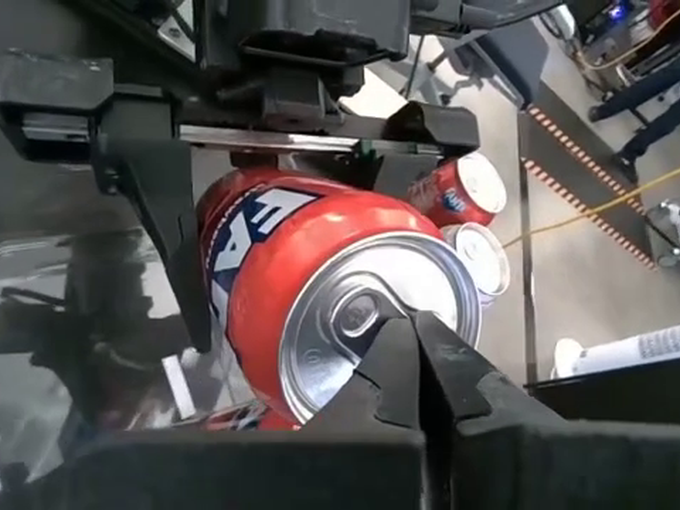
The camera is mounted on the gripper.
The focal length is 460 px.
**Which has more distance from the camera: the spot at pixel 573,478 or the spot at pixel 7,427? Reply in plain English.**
The spot at pixel 7,427 is further.

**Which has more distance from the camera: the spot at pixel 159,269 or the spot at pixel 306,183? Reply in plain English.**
The spot at pixel 159,269 is further.

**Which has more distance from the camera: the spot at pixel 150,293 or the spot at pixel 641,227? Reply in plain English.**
The spot at pixel 641,227 is further.

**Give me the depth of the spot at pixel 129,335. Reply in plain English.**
28.4cm from the camera.

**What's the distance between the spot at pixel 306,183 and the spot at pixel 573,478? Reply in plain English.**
Best guess: 13.1cm.

